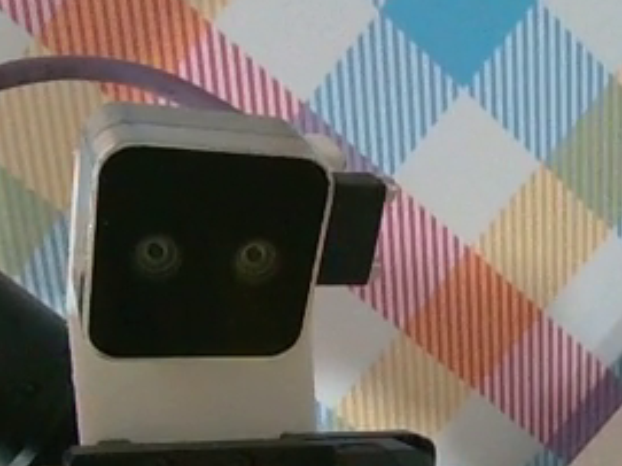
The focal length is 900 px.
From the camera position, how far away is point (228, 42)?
67.3cm

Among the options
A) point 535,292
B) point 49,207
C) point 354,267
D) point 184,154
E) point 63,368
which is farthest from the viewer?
point 535,292

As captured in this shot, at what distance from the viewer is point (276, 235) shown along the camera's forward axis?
0.172m

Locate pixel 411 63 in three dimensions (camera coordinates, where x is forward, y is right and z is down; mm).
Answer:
(695, 77, -126)

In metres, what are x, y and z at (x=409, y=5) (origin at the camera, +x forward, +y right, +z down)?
(0.688, 0.074, -0.166)

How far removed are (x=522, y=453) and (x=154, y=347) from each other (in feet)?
2.138

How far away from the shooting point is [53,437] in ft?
0.764

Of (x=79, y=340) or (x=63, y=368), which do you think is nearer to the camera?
(x=79, y=340)

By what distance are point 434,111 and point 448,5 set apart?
3.03 inches

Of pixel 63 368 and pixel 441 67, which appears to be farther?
pixel 441 67

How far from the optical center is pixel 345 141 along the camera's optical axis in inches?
27.45

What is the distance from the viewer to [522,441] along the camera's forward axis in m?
0.763

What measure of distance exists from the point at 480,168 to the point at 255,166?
572mm

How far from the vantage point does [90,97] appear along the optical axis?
2.182 feet

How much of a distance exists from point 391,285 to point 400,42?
0.609ft

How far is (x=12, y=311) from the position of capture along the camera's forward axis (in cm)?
24.1

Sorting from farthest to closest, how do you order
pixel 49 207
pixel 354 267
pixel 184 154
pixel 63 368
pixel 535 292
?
1. pixel 535 292
2. pixel 49 207
3. pixel 63 368
4. pixel 354 267
5. pixel 184 154

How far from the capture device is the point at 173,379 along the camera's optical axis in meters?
0.178

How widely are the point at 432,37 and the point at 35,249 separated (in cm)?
33.5

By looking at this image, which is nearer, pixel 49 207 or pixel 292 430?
pixel 292 430

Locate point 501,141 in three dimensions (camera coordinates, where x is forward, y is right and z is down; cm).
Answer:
(71.5, 15.0, -7.1)

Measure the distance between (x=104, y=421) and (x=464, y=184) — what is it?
1.864 feet

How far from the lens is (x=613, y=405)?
2.533 feet
